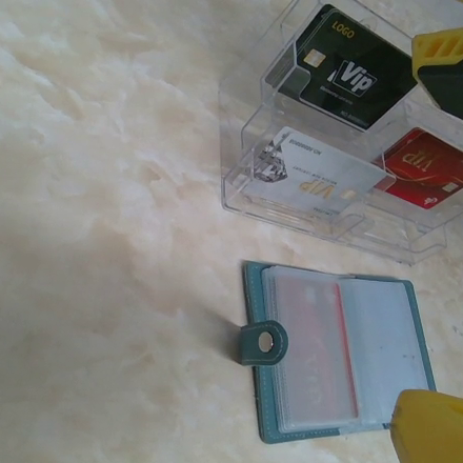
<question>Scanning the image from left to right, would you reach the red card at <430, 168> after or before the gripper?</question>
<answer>After</answer>
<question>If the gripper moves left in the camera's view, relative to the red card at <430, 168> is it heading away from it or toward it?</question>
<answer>Away from it</answer>
